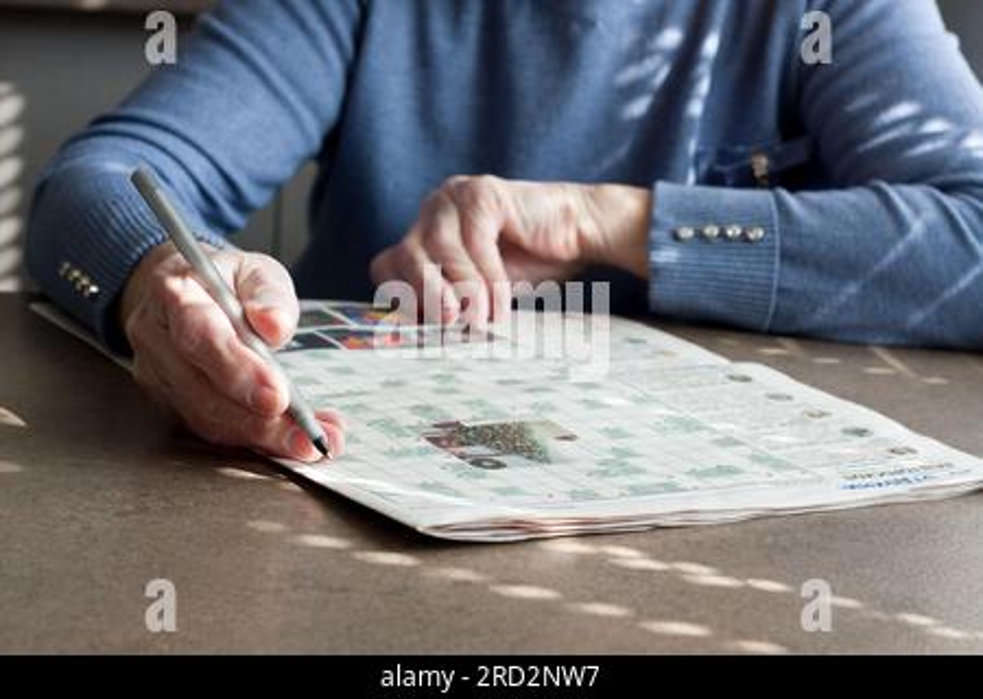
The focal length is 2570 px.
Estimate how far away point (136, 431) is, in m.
0.98
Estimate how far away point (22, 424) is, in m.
0.97
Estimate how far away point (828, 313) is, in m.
1.21
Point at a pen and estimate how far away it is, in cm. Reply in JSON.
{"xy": [223, 298], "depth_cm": 97.5}
